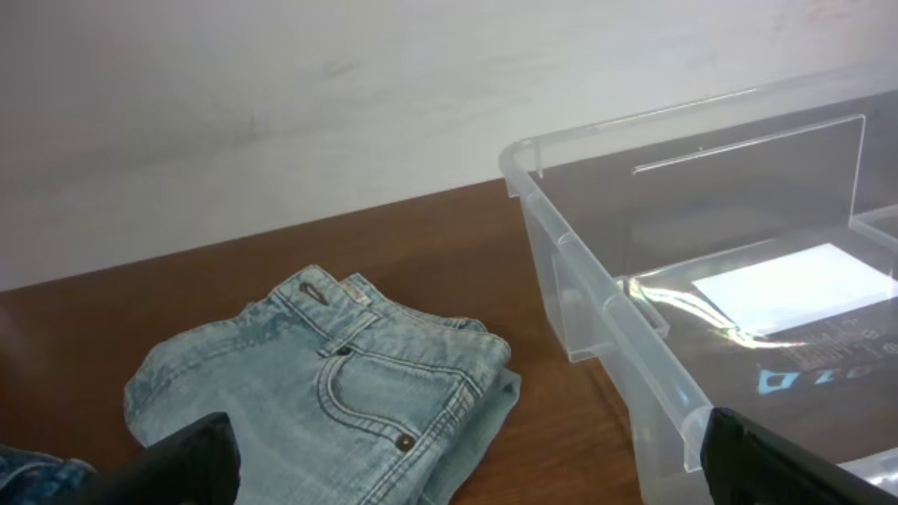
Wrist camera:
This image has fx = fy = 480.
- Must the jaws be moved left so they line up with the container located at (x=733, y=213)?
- no
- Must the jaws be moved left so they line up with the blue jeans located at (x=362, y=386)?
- yes
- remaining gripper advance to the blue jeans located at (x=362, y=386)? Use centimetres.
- 17 cm
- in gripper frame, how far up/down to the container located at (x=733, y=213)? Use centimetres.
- 6 cm down
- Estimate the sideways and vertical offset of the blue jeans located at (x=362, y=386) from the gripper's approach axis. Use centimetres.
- 7 cm to the left and 13 cm down
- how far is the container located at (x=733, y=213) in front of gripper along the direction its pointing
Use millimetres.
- 301 mm
